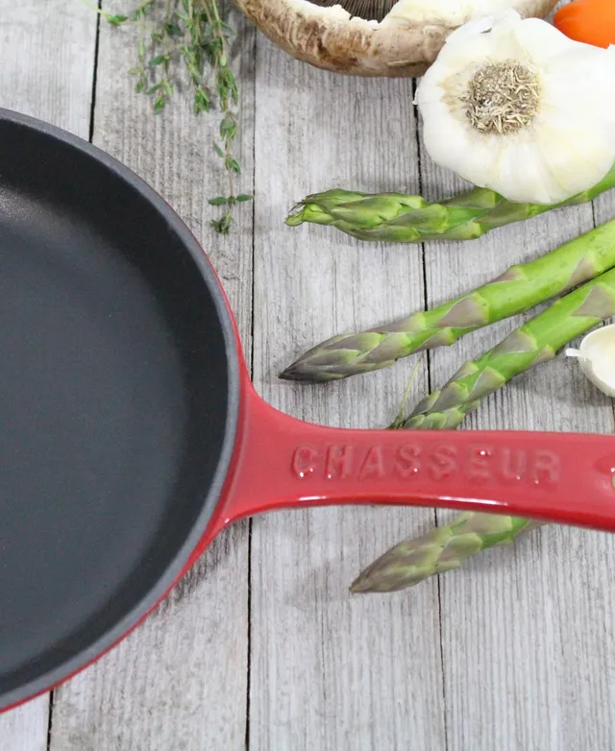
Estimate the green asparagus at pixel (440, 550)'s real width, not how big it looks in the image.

Best guess: 1.5 centimeters.

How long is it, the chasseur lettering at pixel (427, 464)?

I'd guess 8.2 centimeters.

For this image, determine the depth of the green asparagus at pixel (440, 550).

Close to 42.5 centimeters.

